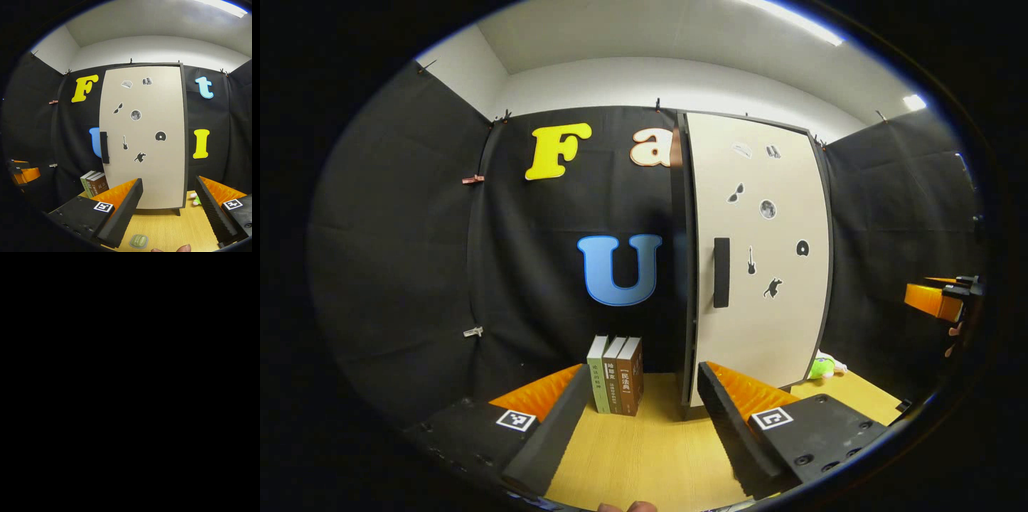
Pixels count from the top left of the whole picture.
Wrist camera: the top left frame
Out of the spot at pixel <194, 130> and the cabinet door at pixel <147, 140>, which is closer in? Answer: the cabinet door at pixel <147, 140>
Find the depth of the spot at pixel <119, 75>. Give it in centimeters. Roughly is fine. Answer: 51 cm
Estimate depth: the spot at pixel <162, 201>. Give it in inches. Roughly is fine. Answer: 16 in
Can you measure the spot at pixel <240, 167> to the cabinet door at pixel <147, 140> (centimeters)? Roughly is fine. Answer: 99 cm
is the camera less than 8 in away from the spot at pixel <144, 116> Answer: no
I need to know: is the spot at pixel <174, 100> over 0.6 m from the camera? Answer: no
